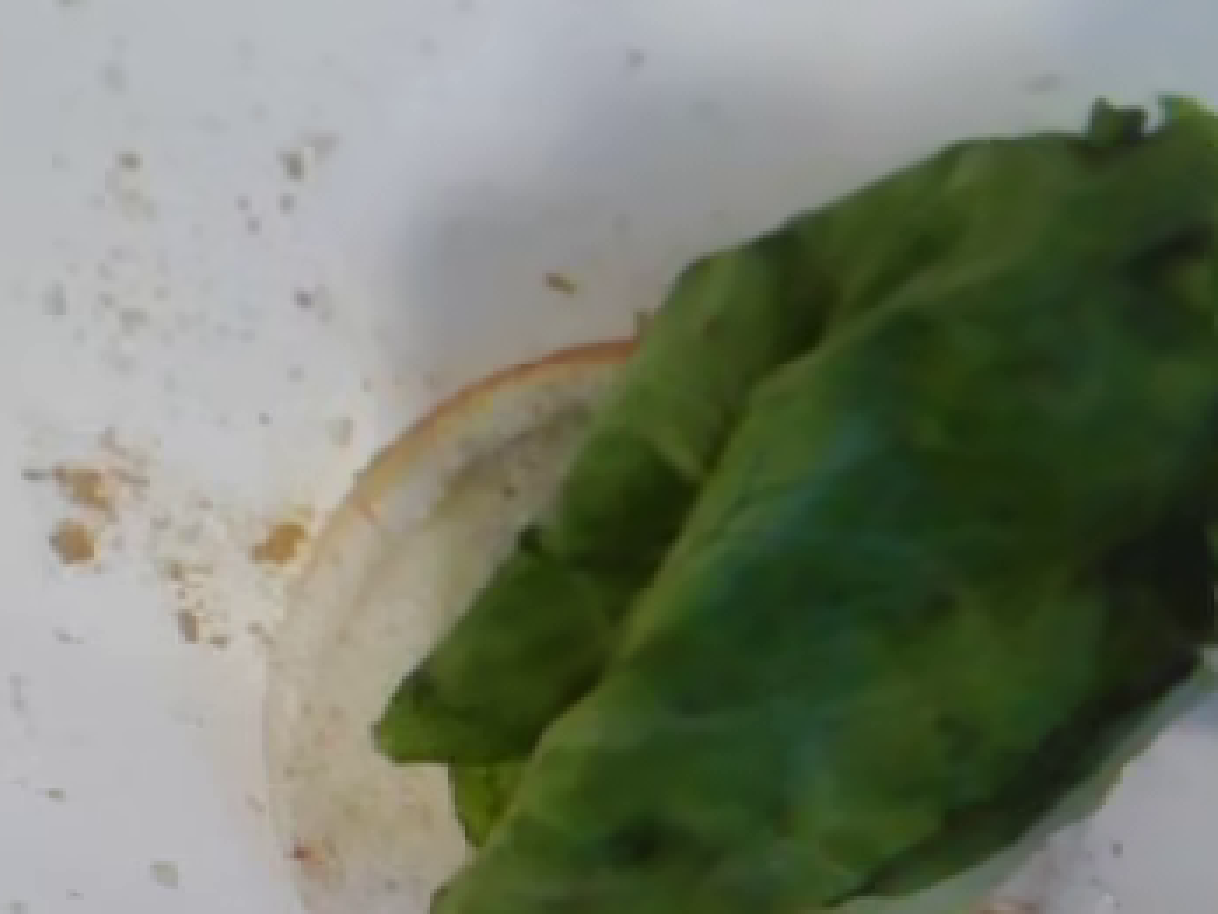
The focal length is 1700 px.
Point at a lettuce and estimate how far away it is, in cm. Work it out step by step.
Location: (894, 586)
Edges: (615, 387), (1139, 750)
Span in the image = sqrt((1139 - 615)^2 + (750 - 387)^2) = 637 px
Real span ≈ 5.7 cm
Distance = focal length * real span / span in the image = 1700 * 5.7 / 637 = 15.2 cm
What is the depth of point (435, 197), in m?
0.177
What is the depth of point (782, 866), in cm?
15.2
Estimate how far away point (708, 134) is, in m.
0.170
